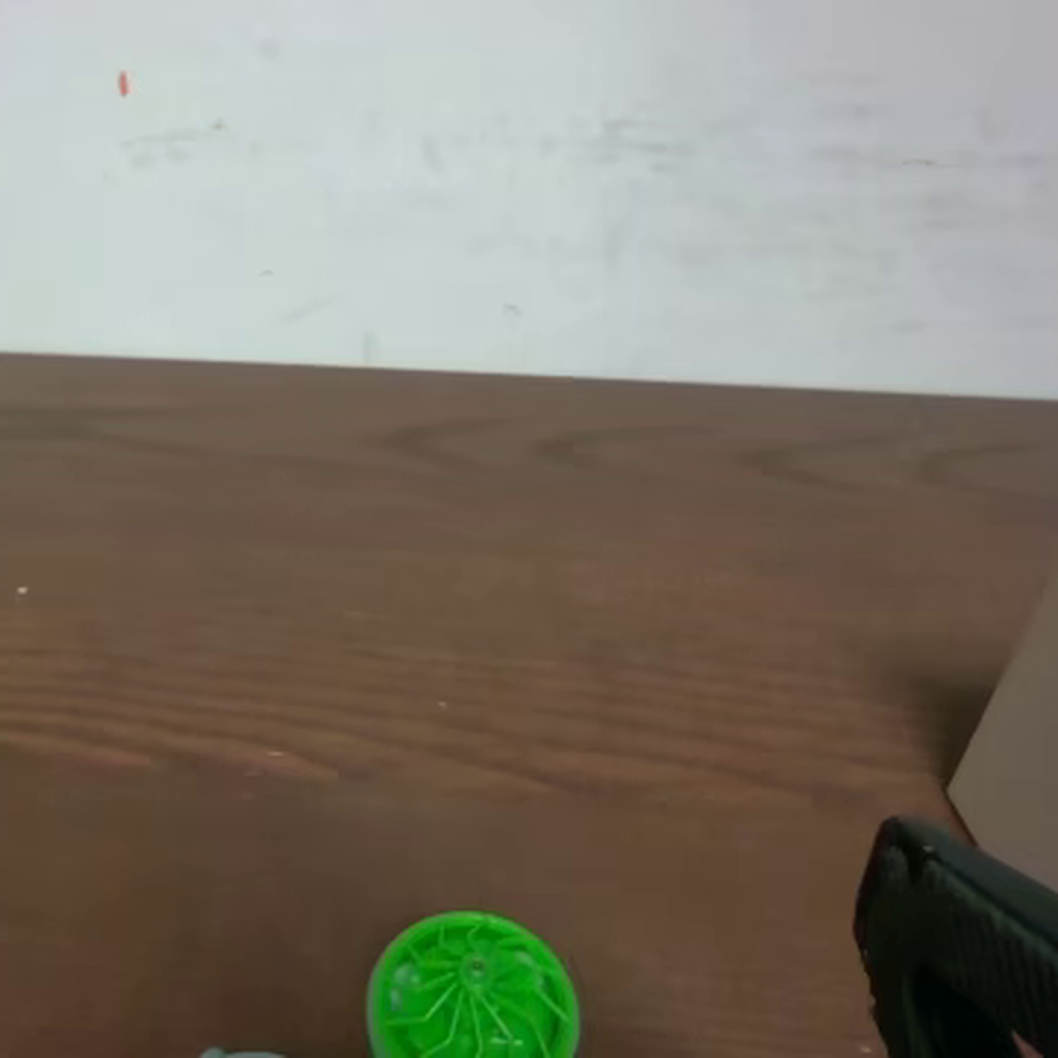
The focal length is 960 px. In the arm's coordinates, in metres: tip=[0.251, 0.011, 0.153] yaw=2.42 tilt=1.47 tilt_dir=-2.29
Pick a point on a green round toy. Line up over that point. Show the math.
Green round toy: pixel (474, 994)
Going straight down, the gripper lands: below the image
Offset right in the image ≈ 0.025 m
Offset up in the image ≈ 0.073 m
Image right, in the arm's axes = (cos(yaw), sin(yaw)) = (cos(2.42), sin(2.42)) = (-0.751, 0.661)
Image up, in the arm's axes = (-sin(yaw), cos(yaw)) = (-0.661, -0.751)
Move = offset right × image right + offset up × image up = 0.025 × (-0.751, 0.661) + 0.073 × (-0.661, -0.751) = (-0.067, -0.038) m
Goal = tip + move = (0.251, 0.011) + (-0.067, -0.038) = (0.184, -0.027) m
Length of the move = √((-0.067)² + (-0.038)²) = 0.077 m
Lined up before moving (within 0.02 m)? 0.077 ≥ 0.02, so no
